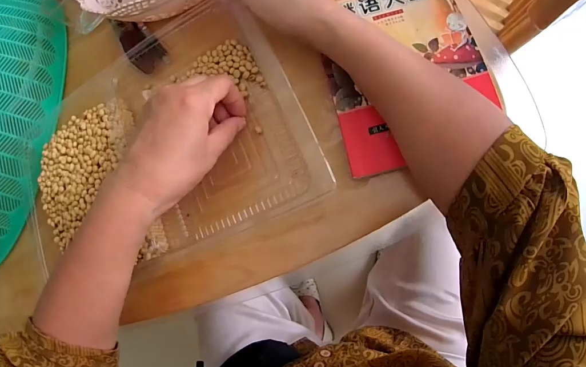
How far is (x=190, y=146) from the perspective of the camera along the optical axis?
0.820 ft

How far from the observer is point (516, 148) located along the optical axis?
0.662ft

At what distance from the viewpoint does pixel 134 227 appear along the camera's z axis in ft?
0.778

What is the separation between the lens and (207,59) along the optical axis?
1.109ft

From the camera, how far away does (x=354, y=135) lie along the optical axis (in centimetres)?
29.2

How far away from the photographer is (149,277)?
327 millimetres

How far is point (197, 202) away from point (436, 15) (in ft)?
0.950

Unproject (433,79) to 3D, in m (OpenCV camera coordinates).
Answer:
(0.100, -0.068, 0.224)

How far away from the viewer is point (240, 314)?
1.848 ft

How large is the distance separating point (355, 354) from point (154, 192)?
0.988 ft

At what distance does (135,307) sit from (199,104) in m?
0.231

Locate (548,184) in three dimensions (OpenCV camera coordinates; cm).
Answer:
(17.4, 0.7, 19.1)

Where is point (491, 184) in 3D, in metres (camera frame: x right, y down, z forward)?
(0.132, 0.004, 0.206)

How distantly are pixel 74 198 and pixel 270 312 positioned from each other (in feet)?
1.348

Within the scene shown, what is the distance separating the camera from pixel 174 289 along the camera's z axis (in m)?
0.323

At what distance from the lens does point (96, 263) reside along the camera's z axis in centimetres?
22.9
